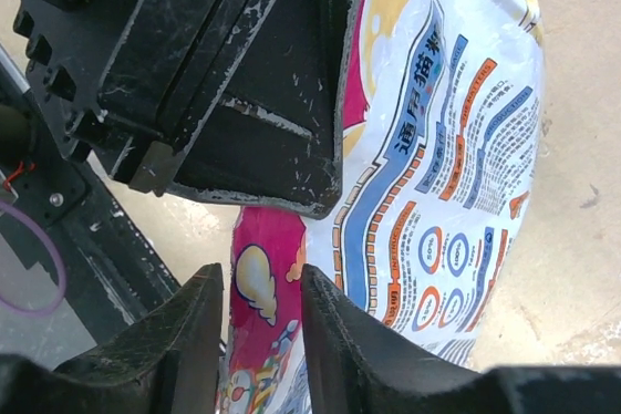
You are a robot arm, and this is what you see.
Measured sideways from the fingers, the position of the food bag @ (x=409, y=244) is 2.7 in right.
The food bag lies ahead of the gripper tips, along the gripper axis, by 2.4 in.
